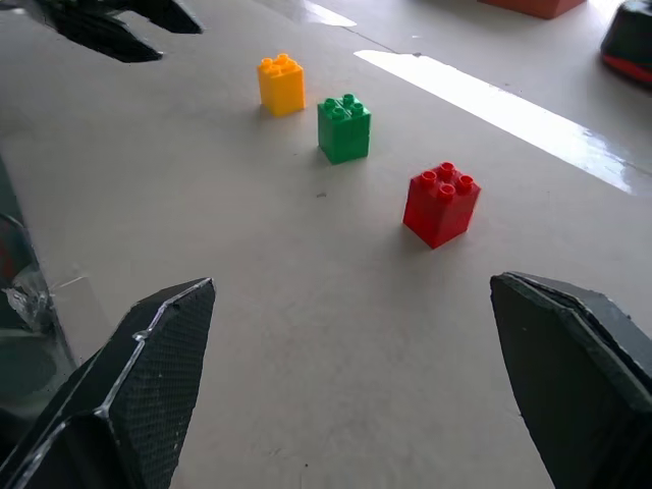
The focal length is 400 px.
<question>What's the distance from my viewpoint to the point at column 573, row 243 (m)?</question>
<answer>0.250</answer>
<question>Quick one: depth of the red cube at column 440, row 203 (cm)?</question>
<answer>23.3</answer>
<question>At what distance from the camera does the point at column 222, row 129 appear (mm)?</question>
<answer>354</answer>
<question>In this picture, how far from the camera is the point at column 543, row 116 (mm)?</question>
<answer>351</answer>
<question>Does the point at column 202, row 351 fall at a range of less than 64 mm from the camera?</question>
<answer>no</answer>
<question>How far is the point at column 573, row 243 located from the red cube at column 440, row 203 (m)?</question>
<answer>0.094</answer>
